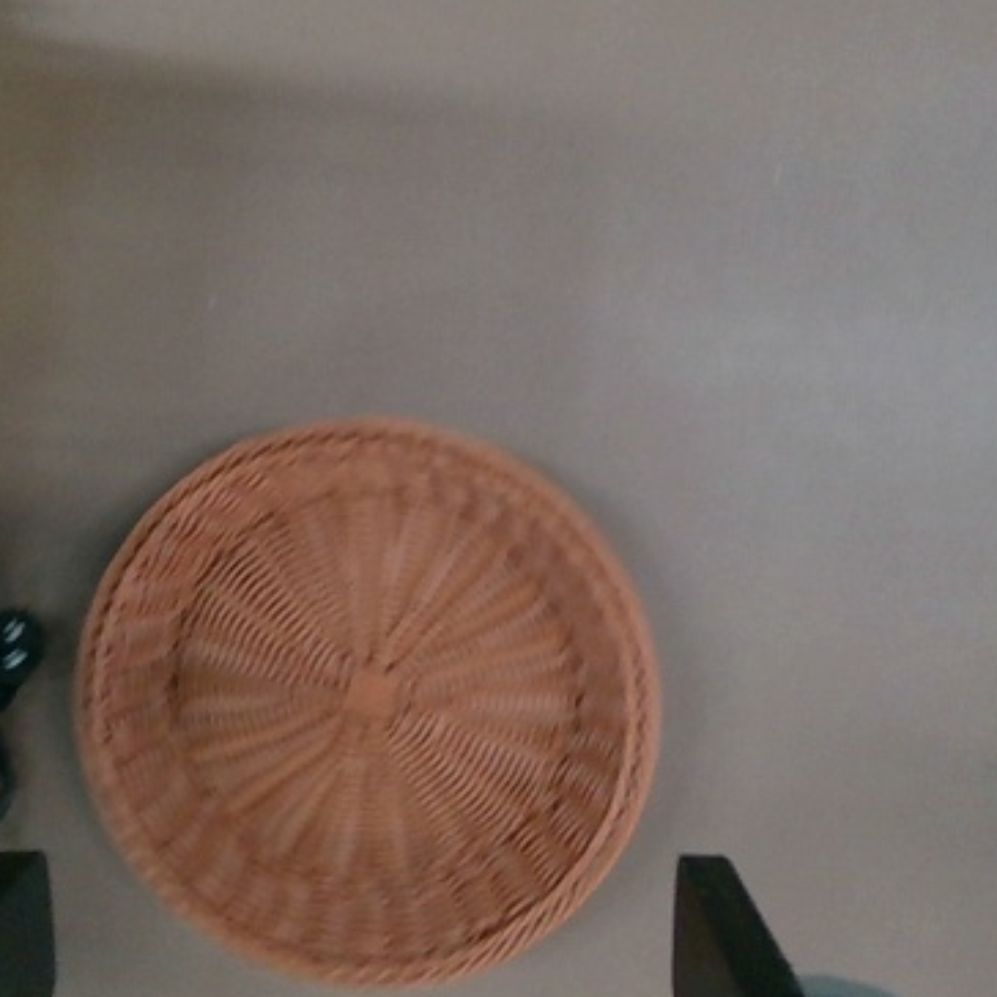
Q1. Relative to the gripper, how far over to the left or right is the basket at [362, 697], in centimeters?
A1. left 3.3

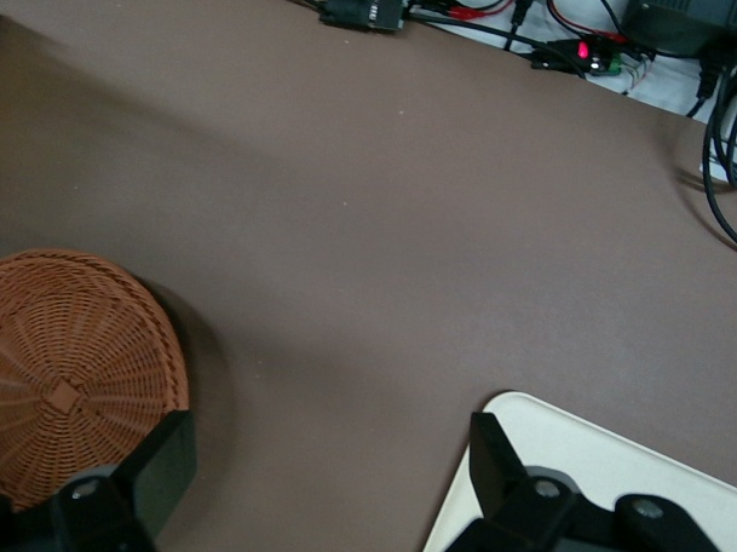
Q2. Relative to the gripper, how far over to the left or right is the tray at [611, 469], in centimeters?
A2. right 23.8

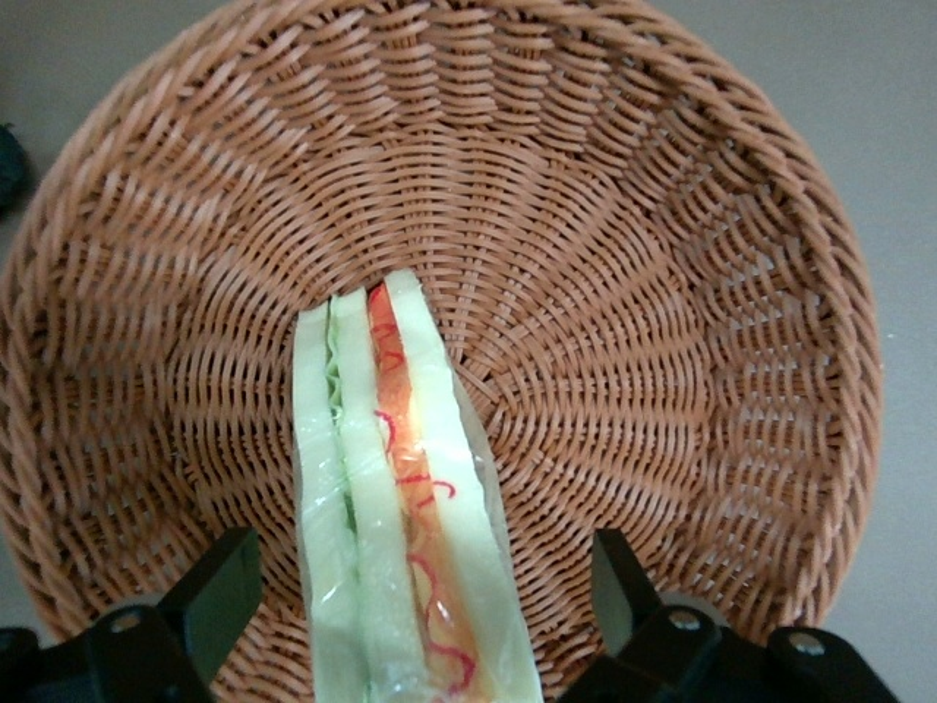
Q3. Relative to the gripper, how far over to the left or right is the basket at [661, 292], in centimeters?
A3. right 8.7

